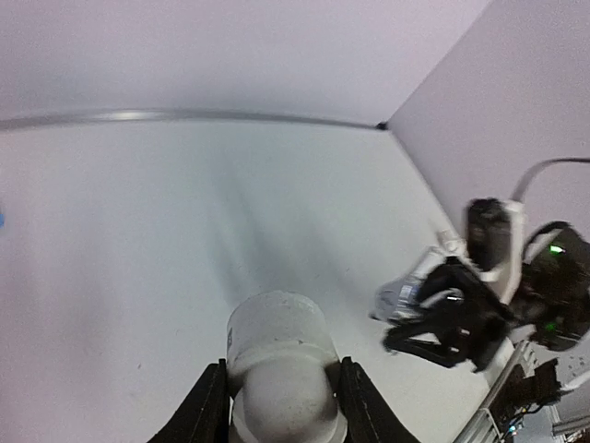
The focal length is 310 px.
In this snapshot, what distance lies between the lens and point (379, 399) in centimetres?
6.9

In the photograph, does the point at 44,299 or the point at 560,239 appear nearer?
the point at 560,239

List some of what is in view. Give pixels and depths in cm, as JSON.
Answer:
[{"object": "white cylindrical pipe fitting", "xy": [275, 328], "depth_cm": 8.7}]

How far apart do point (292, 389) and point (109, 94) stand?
1.803 ft

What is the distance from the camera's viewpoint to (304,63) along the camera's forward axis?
0.583 m

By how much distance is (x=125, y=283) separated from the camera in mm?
317

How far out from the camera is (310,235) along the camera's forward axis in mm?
478

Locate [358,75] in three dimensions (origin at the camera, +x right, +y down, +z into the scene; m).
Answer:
(0.166, -0.331, 0.676)

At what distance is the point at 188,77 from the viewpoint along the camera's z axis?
50.2cm

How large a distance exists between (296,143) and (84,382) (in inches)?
19.90

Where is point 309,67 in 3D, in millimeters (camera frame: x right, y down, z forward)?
(45, -306, 601)

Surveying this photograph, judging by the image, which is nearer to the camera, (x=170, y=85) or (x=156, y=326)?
(x=156, y=326)

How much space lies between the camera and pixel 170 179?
0.414 metres

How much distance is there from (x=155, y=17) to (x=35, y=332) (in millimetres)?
441

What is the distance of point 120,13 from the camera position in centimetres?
34.0

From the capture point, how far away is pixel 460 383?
1.508 ft

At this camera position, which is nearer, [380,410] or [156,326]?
[380,410]

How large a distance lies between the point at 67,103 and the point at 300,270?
45.8 centimetres
